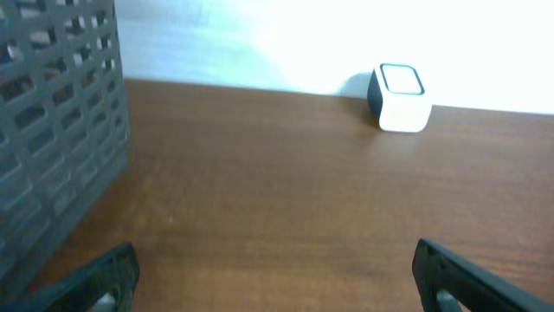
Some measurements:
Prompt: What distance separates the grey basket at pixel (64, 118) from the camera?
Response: about 0.245 m

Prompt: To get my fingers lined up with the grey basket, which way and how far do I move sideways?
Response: left: 0.187 m

